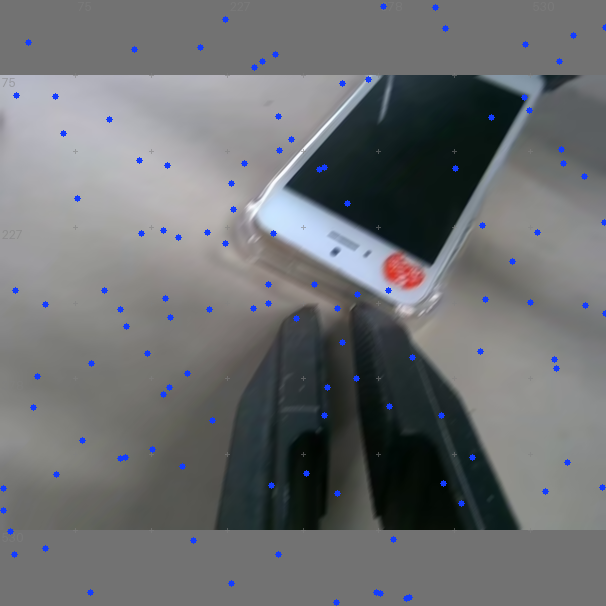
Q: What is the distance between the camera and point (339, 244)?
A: approx. 0.106 m
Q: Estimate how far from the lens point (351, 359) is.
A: approx. 0.104 m
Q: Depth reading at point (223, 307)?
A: approx. 0.104 m
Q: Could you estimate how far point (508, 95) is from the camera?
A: approx. 0.142 m
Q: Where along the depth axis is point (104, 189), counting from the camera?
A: approx. 0.113 m
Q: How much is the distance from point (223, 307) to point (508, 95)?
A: approx. 0.135 m
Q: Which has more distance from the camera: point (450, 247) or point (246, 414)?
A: point (450, 247)
